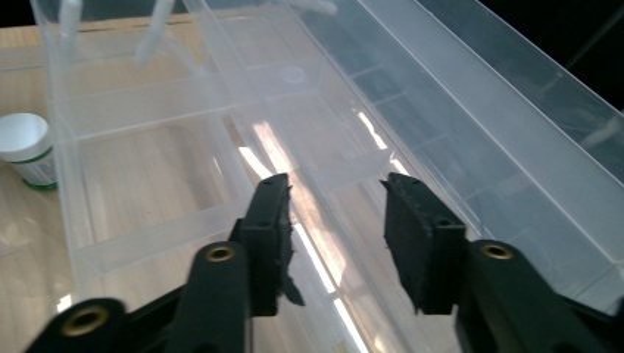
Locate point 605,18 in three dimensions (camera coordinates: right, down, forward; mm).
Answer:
(1290, -695, 1401)

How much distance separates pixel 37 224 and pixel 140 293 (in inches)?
4.25

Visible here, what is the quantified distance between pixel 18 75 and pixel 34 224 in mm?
191

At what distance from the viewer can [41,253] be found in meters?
0.249

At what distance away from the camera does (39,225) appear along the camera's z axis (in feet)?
0.853

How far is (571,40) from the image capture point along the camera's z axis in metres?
1.522

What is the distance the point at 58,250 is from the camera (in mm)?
252

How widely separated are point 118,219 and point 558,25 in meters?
1.996

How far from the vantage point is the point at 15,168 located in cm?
25.2

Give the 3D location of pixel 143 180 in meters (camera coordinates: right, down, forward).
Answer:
(-0.167, 0.004, 0.318)

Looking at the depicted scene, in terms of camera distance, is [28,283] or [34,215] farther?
[34,215]

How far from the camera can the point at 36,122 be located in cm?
24.8

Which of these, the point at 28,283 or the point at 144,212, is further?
the point at 144,212

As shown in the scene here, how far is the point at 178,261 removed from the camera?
263 millimetres

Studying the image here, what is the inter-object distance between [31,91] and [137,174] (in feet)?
0.482

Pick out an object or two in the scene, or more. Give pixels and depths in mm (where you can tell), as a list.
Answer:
- green label (39, 169): 257 mm
- compartment tray (147, 147)

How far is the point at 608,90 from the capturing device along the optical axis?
1.474 m
